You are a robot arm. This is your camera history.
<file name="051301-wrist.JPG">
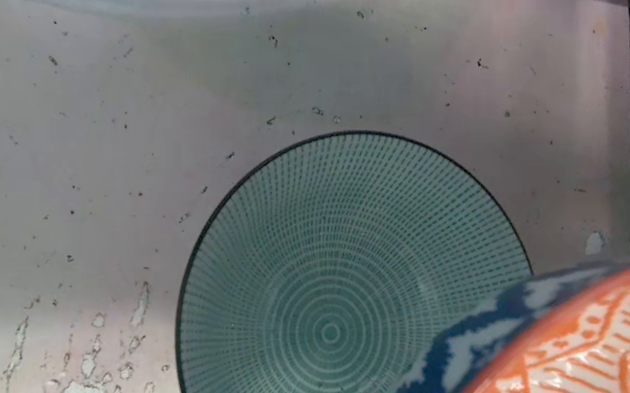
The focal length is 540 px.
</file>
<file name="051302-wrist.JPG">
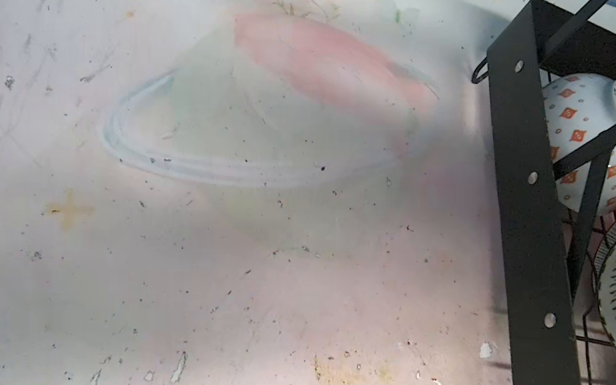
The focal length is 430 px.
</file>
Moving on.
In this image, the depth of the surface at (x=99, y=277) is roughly 24.5 cm.
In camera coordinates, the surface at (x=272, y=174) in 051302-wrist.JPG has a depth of 30.9 cm.
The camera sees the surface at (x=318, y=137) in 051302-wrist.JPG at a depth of 33.6 cm.
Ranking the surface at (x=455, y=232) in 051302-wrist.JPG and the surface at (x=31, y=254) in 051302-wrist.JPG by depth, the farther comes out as the surface at (x=455, y=232) in 051302-wrist.JPG.
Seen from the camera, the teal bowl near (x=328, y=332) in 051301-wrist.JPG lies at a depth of 19.8 cm.
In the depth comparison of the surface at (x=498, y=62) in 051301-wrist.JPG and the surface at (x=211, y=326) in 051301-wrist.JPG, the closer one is the surface at (x=211, y=326) in 051301-wrist.JPG.
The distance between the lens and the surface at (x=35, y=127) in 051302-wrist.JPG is 27.3 cm.
